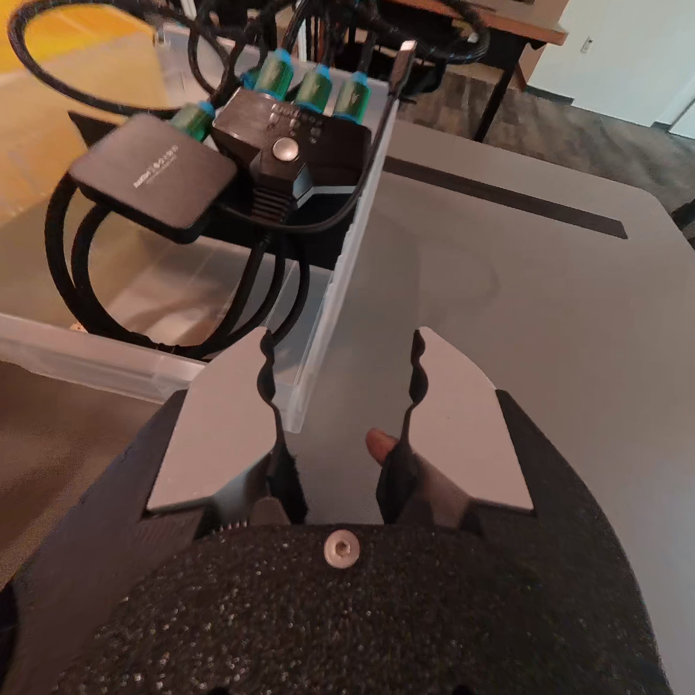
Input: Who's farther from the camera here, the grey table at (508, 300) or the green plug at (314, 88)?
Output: The grey table
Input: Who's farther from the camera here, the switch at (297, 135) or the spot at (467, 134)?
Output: The spot at (467, 134)
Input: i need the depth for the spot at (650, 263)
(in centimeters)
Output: 35.4 cm
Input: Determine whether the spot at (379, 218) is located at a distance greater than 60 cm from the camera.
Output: No
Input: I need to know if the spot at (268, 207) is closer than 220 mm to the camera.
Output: Yes
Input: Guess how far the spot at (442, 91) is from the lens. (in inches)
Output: 117.6 in
